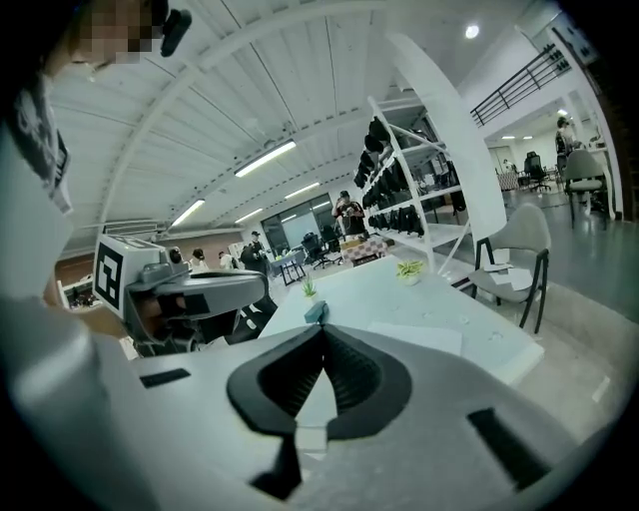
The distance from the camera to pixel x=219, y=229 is 4.52 meters.
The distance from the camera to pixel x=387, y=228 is 2.07 meters.
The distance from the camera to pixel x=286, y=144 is 2.05 meters.
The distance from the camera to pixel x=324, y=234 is 4.37 meters.
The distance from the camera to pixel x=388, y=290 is 0.48 meters.
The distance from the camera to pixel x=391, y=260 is 0.74 meters.
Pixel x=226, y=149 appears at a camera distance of 2.01 meters.
